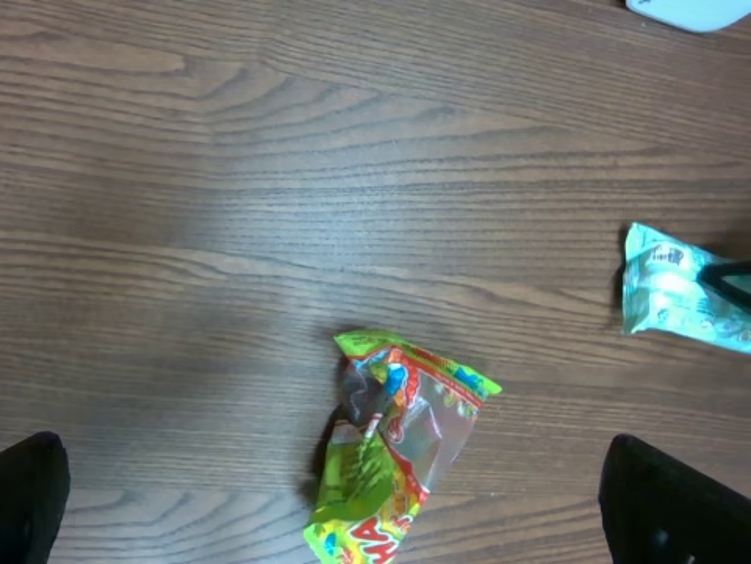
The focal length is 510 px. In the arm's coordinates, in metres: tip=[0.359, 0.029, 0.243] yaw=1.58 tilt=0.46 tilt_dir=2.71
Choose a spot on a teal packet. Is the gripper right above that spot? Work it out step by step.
Teal packet: pixel (667, 304)
Where the gripper would land: (247, 317)
Gap right in the picture ≈ 0.309 m
Gap up in the picture ≈ 0.010 m
Picture right, in the arm's axes = (cos(yaw), sin(yaw)) = (cos(1.58), sin(1.58)) = (-0.009, 1.000)
Picture up, in the arm's axes = (-sin(yaw), cos(yaw)) = (-1.000, -0.009)
Move = gap right * picture right + gap up * picture up = 0.309 * (-0.009, 1.000) + 0.010 * (-1.000, -0.009) = (-0.013, 0.309) m
New position = tip + move = (0.359, 0.029) + (-0.013, 0.309) = (0.346, 0.338) m
Length of the move = sqrt((-0.013)^2 + 0.309^2) = 0.309 m
Lined up (within 0.02 m)? 0.309 >= 0.02, so no
